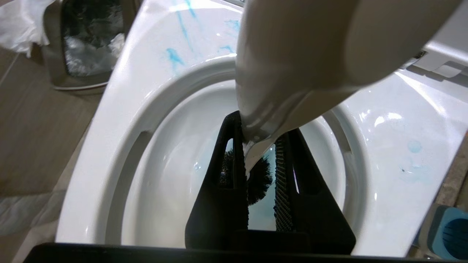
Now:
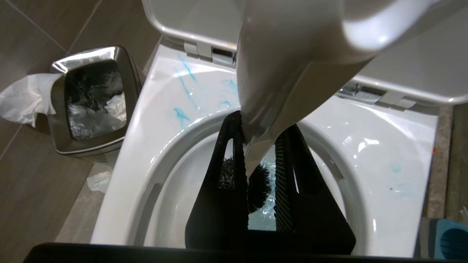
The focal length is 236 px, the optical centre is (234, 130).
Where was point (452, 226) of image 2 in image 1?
[461, 216]
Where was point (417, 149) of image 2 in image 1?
[447, 129]
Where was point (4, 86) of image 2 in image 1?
out of view
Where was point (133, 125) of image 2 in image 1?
[120, 63]
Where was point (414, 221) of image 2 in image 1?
[422, 209]
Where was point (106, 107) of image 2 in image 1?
[110, 46]
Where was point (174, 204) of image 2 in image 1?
[165, 155]
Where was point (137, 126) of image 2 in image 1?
[124, 65]
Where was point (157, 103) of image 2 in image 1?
[149, 40]
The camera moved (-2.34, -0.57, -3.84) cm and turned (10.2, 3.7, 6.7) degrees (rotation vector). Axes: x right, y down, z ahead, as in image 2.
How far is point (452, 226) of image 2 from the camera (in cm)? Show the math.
Same point in image 1: (461, 216)
Lens distortion: small
Corrected for the turn = (461, 216) rotated by (-10.2, -3.7, -6.7) degrees = (459, 233)
Parallax in x = 459 - 452 = 7 px, too small to triangulate
Depth ≈ 48.9 cm
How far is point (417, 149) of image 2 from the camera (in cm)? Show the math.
Same point in image 1: (447, 129)
Lens distortion: small
Corrected for the turn = (447, 129) rotated by (-10.2, -3.7, -6.7) degrees = (423, 147)
Parallax in x = 423 - 417 = 6 px, too small to triangulate
Depth ≈ 30.2 cm
